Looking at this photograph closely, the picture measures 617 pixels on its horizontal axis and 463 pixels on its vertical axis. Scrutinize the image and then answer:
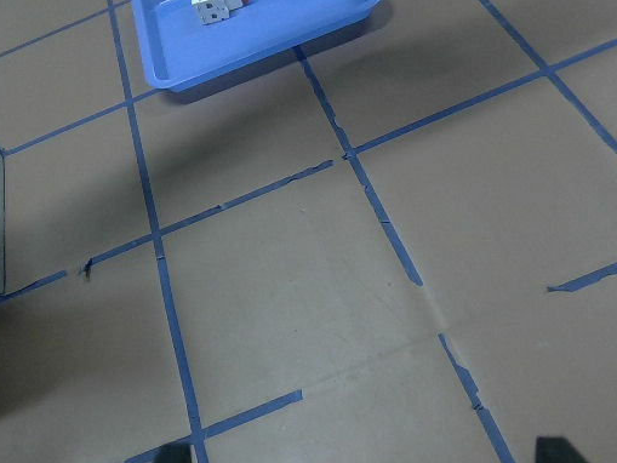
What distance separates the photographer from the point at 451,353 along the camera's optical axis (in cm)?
48.9

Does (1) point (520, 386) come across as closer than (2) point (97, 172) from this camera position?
Yes

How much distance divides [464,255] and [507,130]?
0.160 metres

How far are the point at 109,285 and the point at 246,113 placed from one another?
26.8 cm

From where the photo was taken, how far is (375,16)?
75.5 centimetres

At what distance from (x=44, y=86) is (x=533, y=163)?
698mm

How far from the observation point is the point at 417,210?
0.577 metres

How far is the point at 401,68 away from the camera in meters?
0.692

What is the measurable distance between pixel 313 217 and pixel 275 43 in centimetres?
26.5

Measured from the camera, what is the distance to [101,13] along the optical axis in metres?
0.923

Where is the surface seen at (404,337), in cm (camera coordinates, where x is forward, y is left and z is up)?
(50.7, -8.7, -9.6)

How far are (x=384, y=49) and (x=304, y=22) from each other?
133 mm

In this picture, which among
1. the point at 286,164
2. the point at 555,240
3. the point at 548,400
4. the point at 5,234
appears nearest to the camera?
the point at 548,400

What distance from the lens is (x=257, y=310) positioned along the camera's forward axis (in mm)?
559

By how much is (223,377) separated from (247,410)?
42 mm

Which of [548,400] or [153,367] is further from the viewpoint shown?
[153,367]

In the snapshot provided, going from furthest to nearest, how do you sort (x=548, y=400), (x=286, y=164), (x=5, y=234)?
(x=5, y=234) > (x=286, y=164) > (x=548, y=400)

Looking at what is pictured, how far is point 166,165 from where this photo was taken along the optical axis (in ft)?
2.300

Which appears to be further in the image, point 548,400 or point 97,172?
point 97,172

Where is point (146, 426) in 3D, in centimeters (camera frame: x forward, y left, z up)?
(52.2, 15.1, -18.1)

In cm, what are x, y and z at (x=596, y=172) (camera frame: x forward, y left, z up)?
(55.0, -28.3, 5.8)

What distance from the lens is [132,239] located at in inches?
25.58

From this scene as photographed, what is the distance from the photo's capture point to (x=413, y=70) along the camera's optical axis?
26.96 inches
